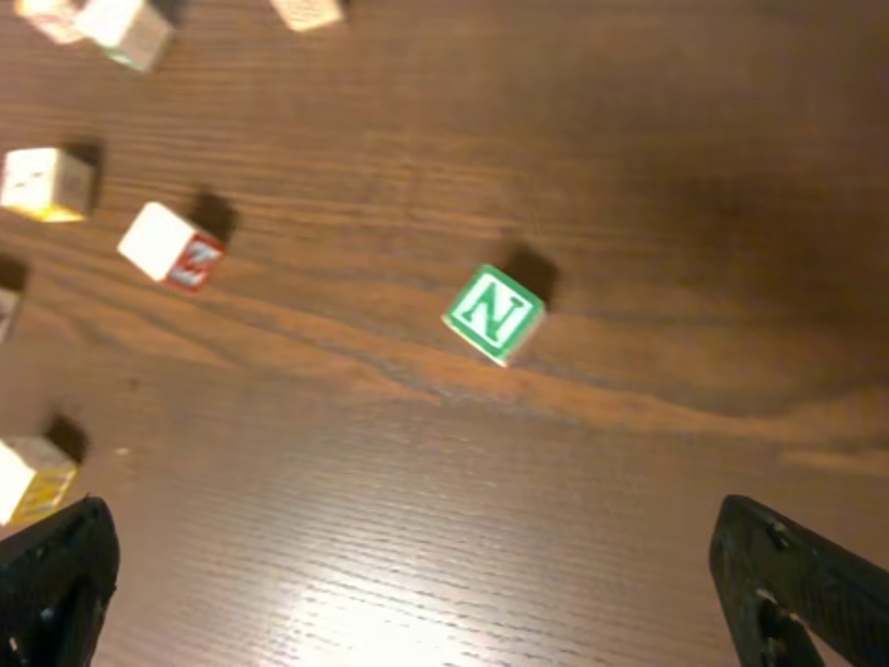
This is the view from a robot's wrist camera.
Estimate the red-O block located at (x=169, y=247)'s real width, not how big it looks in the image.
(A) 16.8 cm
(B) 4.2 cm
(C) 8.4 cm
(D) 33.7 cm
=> B
